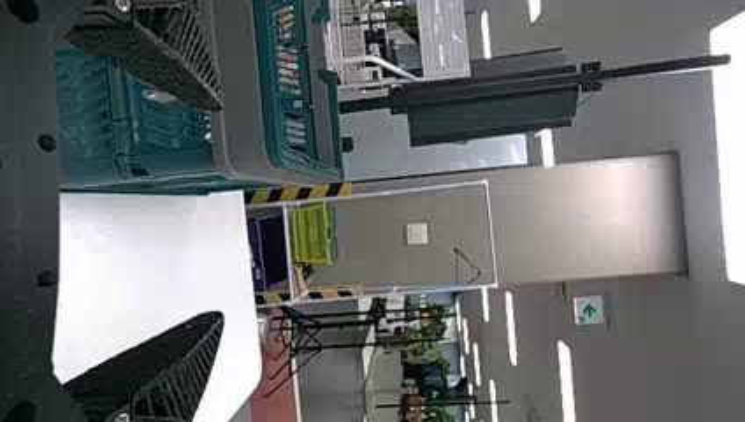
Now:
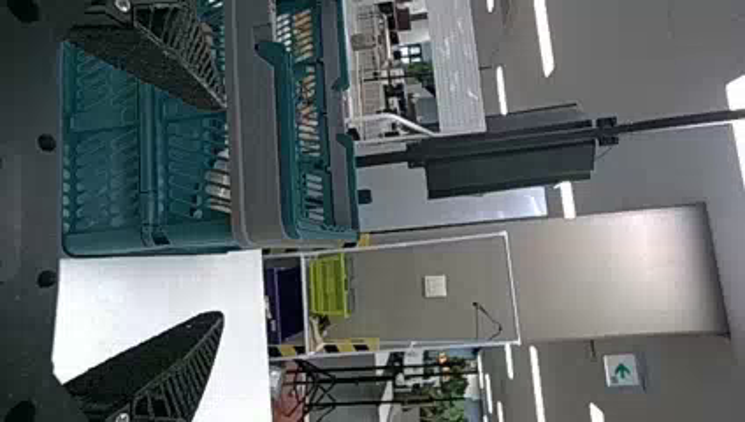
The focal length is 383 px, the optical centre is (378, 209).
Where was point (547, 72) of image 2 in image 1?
[533, 16]
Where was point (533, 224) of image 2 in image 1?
[512, 172]
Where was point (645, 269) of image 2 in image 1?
[618, 215]
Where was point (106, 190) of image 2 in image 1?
[74, 120]
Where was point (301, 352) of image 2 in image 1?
[286, 299]
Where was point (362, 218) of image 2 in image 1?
[345, 165]
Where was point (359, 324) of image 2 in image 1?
[342, 271]
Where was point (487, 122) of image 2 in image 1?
[471, 66]
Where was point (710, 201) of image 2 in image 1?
[683, 150]
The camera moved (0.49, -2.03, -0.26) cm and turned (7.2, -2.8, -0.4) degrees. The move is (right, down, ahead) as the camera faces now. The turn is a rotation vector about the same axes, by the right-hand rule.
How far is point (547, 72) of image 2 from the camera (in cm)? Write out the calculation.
In image 1: (533, 16)
Lens distortion: small
Corrected for the turn = (533, 16) rotated by (-7.2, 2.8, 0.4) degrees = (547, 71)
Parallax in y = 71 - 72 = -1 px, too small to triangulate
Estimated depth ≈ 456.3 cm
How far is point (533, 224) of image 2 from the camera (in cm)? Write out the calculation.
In image 1: (512, 172)
Lens distortion: small
Corrected for the turn = (512, 172) rotated by (-7.2, 2.8, 0.4) degrees = (533, 221)
Parallax in y = 221 - 224 = -3 px, too small to triangulate
Estimated depth ≈ 225.2 cm
